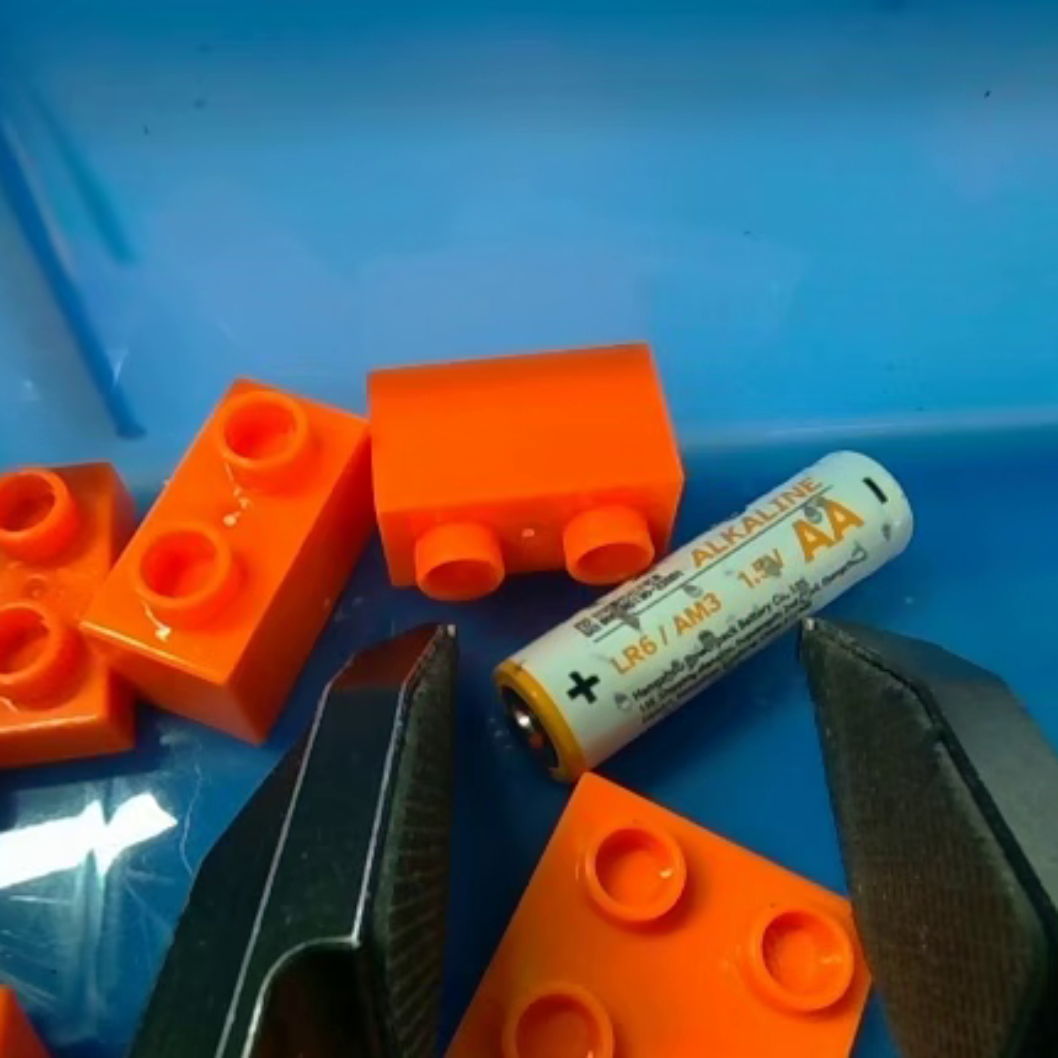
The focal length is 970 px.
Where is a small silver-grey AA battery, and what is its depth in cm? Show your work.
Location: (704, 611)
Edges: (673, 553), (743, 658)
Apparent span = √((743 - 673)² + (658 - 553)²) = 126 px
Physical span ≈ 1.3 cm
Distance = focal length · physical span / apparent span = 970 · 1.3 / 126 = 10.0 cm
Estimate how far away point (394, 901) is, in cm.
6.5
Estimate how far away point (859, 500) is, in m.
0.107
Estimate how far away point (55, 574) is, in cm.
10.0
